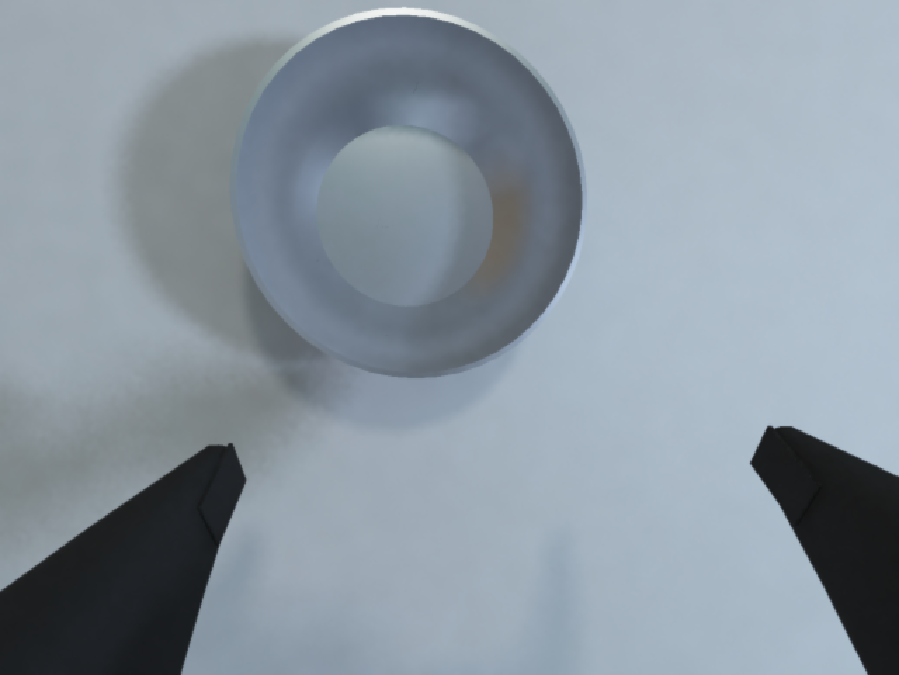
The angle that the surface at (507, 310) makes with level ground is 62 deg.
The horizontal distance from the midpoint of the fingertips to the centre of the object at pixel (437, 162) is 0.057 m.
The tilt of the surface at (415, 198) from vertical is 90 deg.
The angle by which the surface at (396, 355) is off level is 68 deg.
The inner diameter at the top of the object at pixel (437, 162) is 0.094 m.
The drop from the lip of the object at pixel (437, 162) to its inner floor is 0.032 m.
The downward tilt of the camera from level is 77 deg.
